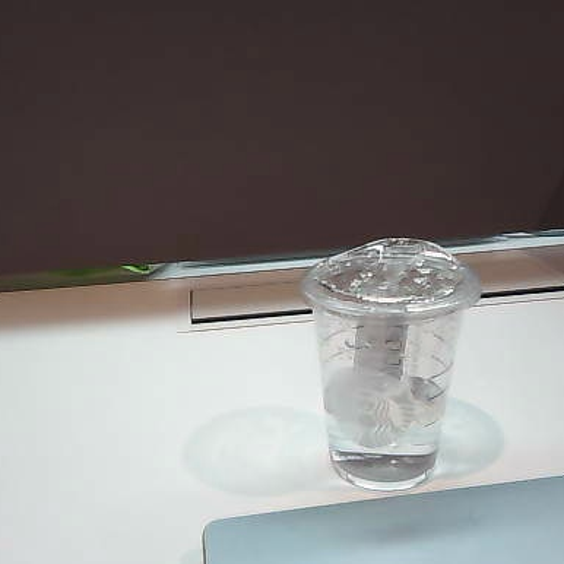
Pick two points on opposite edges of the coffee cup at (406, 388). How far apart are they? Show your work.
Physical span ≈ 14.3 cm
Edges: (383, 240), (422, 482)
Apparent span = sqrt((422 - 383)^2 + (482 - 240)^2) = 245 px
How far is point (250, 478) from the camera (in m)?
0.401
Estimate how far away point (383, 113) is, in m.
0.674
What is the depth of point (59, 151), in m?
0.660
